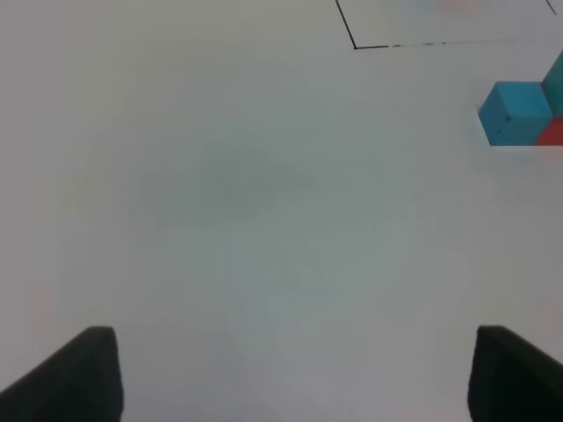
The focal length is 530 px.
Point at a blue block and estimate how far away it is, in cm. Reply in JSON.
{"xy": [515, 114], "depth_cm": 40.1}
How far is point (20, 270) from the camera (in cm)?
33.6
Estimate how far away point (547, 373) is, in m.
0.097
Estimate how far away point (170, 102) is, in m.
0.432
